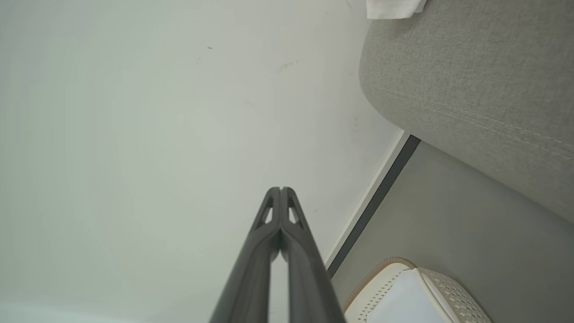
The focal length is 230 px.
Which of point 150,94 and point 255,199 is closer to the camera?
point 150,94

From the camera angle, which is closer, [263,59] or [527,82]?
[527,82]

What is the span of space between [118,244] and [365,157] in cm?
78.4

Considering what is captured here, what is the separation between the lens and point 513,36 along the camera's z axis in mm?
154

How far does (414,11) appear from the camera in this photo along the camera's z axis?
24.6 cm

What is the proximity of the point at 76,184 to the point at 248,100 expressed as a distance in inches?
19.85

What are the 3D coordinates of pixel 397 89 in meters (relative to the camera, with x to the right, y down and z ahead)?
(0.141, -0.092, 0.296)

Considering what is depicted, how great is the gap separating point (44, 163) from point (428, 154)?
100.2 cm

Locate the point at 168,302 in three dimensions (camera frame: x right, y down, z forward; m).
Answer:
(-0.438, 0.519, 0.763)

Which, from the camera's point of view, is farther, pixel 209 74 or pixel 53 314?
pixel 53 314

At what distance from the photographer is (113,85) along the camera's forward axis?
48.7cm

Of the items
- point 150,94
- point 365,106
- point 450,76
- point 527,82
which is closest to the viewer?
point 527,82

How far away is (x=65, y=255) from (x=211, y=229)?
46.9 centimetres

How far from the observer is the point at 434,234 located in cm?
52.8

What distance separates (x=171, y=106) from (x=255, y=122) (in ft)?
0.639

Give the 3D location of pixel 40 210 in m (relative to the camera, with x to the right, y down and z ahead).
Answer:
(-0.686, 0.135, 0.567)

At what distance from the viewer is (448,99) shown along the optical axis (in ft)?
0.708

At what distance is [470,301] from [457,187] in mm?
248

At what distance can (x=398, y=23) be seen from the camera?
291mm

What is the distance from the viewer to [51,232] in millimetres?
595

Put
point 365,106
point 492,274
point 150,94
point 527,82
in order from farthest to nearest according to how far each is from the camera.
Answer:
point 365,106 → point 150,94 → point 492,274 → point 527,82

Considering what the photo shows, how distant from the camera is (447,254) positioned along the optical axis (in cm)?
48.2

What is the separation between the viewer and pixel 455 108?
0.687ft
